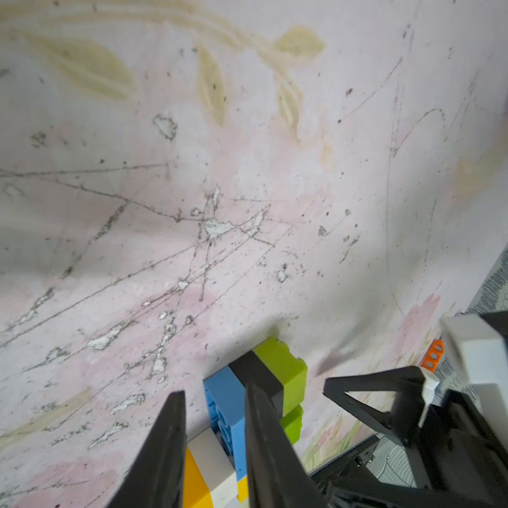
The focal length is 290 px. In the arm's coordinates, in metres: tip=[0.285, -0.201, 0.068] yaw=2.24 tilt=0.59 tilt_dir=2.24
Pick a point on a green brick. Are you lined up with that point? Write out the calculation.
Green brick: pixel (288, 367)
Spot straight below the gripper: (153, 316)
Error right in the picture ≈ 0.073 m
Error up in the picture ≈ -0.056 m
Picture right, in the arm's axes = (cos(yaw), sin(yaw)) = (cos(2.24), sin(2.24)) = (-0.620, 0.784)
Picture up, in the arm's axes = (-sin(yaw), cos(yaw)) = (-0.784, -0.620)
Move = error right × picture right + error up × picture up = 0.073 × (-0.620, 0.784) + (-0.056) × (-0.784, -0.620) = (-0.001, 0.092) m
New position = tip + move = (0.285, -0.201) + (-0.001, 0.092) = (0.284, -0.109) m
Length of the move = √((-0.001)² + 0.092²) = 0.092 m
Lined up (within 0.02 m)? 0.092 ≥ 0.02, so no
